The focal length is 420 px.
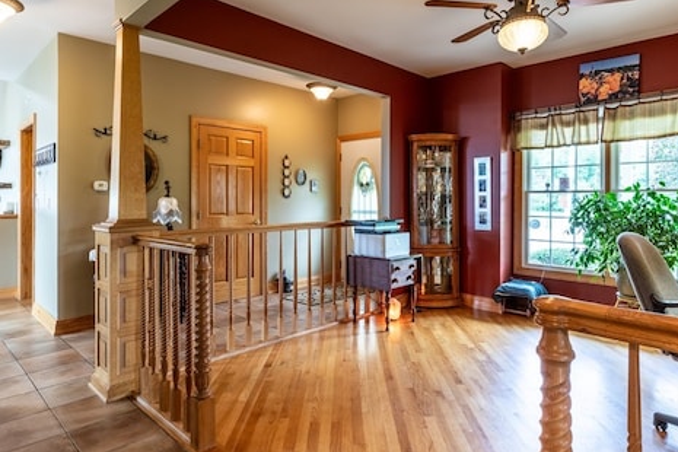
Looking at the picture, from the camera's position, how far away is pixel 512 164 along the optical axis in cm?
444

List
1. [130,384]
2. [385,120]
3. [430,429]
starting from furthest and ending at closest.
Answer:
[385,120]
[130,384]
[430,429]

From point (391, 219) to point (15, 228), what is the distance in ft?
14.5

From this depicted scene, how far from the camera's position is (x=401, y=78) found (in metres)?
4.54

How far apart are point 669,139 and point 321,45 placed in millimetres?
3213

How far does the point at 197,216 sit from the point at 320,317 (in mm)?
1783

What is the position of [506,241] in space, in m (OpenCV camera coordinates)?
(1.81, 0.16, 4.42)

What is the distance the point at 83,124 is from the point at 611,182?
16.1 ft

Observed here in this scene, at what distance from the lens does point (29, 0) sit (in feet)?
9.98

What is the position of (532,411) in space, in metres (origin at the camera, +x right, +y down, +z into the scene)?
(1.09, 1.03, 2.32)

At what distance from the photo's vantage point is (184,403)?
2.17m

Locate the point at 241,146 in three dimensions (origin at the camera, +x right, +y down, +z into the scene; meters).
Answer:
(-1.14, -0.95, 5.01)

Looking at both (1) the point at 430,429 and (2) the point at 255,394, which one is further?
(2) the point at 255,394

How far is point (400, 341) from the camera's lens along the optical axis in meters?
3.52

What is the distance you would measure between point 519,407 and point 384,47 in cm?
317

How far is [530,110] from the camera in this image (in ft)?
14.0

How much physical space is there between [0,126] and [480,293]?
6777mm

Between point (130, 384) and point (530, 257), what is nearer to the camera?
point (130, 384)

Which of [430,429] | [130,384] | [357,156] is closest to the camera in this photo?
[430,429]

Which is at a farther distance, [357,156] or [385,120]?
[357,156]

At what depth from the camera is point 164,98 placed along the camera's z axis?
4382 mm

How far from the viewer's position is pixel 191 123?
4575mm

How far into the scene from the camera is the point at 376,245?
3940 millimetres
